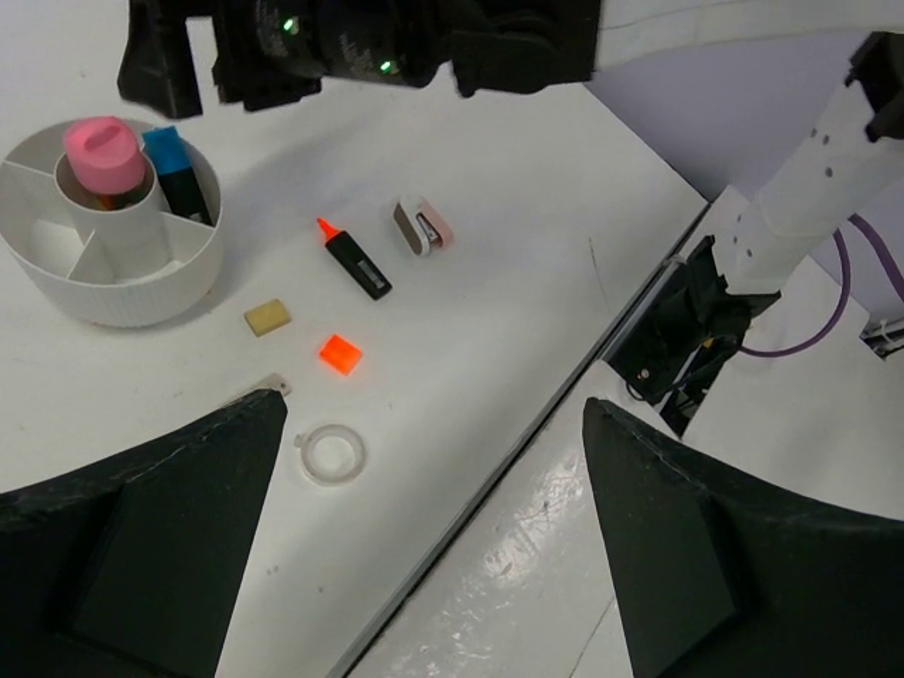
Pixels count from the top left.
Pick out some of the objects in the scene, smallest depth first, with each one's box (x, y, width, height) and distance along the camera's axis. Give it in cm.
1. pink cap: [64, 116, 81, 79]; 34.6 cm
2. black blue highlighter: [143, 126, 70, 100]; 42.3 cm
3. white round organizer: [0, 121, 223, 207]; 43.4 cm
4. white ring: [295, 424, 71, 62]; 46.6 cm
5. yellow sponge piece: [244, 299, 47, 39]; 49.0 cm
6. orange square block: [319, 335, 44, 41]; 50.3 cm
7. black orange highlighter: [318, 218, 75, 81]; 53.3 cm

